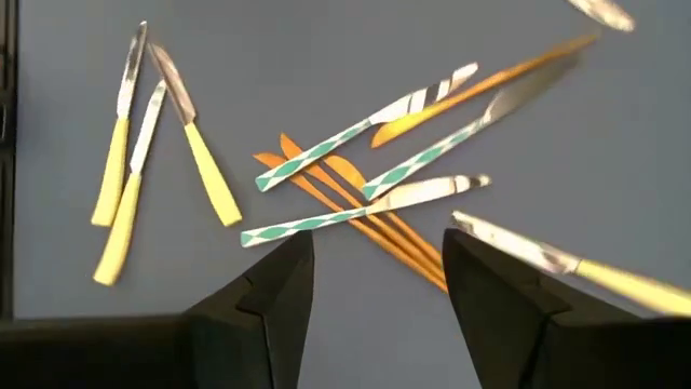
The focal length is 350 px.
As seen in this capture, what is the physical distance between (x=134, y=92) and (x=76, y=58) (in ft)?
0.283

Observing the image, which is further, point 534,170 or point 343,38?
point 343,38

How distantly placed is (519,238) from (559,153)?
0.080m

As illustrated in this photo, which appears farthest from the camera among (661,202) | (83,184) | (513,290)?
(83,184)

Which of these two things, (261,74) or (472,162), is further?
(261,74)

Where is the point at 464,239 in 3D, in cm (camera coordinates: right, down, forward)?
(3.3, 1.2, 9.7)

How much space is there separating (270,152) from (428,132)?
0.147m

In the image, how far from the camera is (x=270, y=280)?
2.93 inches

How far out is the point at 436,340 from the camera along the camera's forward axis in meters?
0.298

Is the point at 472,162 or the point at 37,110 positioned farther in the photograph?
the point at 37,110

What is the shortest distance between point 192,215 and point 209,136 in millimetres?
79

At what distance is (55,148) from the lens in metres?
0.375

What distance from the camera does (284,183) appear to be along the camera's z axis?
33.1cm

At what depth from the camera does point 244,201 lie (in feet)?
1.102

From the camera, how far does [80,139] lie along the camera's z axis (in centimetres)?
37.1

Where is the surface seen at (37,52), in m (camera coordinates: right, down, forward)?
(-0.342, -0.158, 0.391)

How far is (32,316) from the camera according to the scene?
0.360 meters

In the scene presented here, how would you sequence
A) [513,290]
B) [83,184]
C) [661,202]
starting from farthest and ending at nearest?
[83,184] > [661,202] > [513,290]

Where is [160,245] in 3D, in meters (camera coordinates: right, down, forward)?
(-0.181, 0.051, 0.345)

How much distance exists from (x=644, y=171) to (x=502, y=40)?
0.527ft

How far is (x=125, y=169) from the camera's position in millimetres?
357

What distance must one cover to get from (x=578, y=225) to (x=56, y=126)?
52.1 cm

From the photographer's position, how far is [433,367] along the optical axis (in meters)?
0.297
